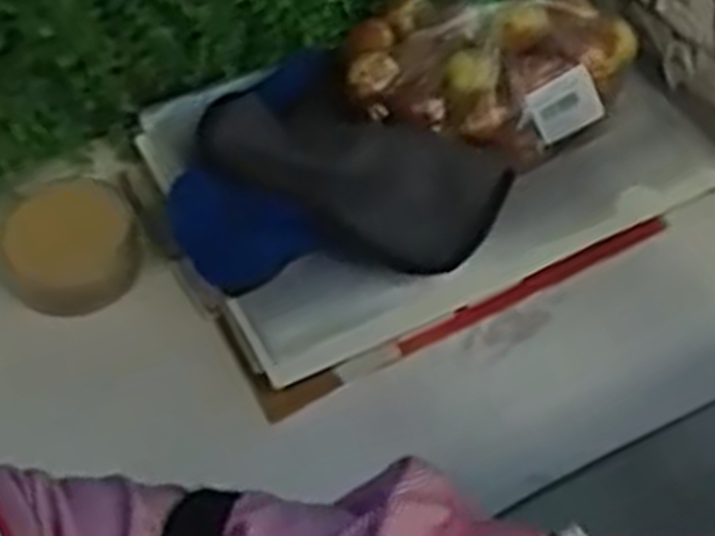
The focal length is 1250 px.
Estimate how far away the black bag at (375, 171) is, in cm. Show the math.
Endpoints: (214, 102), (483, 242)
Actual size ≈ 17.7 cm
Size in pixels = √((483 − 214)² + (242 − 102)²) = 303 px
Distance = focal length × actual size / size in pixels = 1250 × 17.7 / 303 = 73.0 cm
